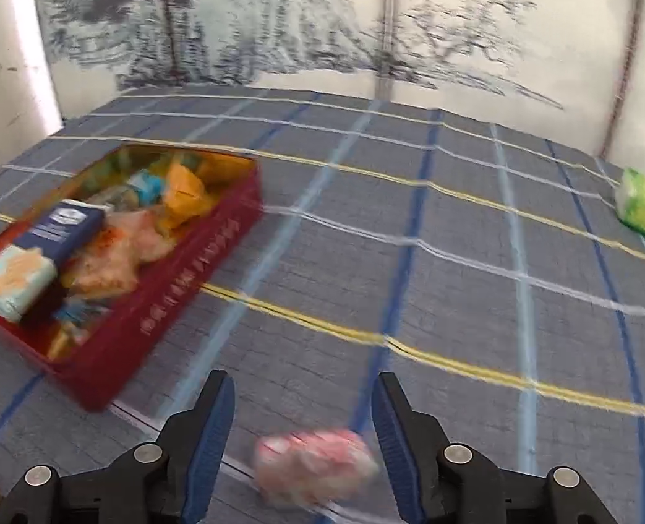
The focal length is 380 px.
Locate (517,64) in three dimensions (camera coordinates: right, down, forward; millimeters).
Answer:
(428, -432, 667)

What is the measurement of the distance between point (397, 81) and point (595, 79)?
47.0 cm

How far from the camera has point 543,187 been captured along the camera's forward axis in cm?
46.5

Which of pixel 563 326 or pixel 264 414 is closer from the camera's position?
pixel 264 414

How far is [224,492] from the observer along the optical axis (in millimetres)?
179

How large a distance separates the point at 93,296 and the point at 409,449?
0.932 ft

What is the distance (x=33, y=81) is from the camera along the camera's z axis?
3.236ft

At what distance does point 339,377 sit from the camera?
0.801 feet

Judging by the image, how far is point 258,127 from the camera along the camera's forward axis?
63.3 cm

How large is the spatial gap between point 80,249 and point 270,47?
80.4 centimetres

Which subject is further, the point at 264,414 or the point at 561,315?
the point at 561,315

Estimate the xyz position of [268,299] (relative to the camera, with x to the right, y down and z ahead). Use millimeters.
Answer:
(-43, 30, 303)

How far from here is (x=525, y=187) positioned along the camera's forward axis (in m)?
0.457

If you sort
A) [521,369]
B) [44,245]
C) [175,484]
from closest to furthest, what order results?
[175,484] < [521,369] < [44,245]

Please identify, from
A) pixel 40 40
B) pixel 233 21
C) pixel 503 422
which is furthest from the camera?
pixel 40 40

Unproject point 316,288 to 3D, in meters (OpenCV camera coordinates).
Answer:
(-0.005, 0.022, 0.311)

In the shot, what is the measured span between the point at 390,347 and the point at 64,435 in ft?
0.786

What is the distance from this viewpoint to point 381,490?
0.180m

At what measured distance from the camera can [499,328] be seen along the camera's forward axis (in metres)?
0.272

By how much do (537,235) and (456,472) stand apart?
376mm

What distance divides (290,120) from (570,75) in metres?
0.613

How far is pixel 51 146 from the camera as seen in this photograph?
699mm

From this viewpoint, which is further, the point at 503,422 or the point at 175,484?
the point at 503,422
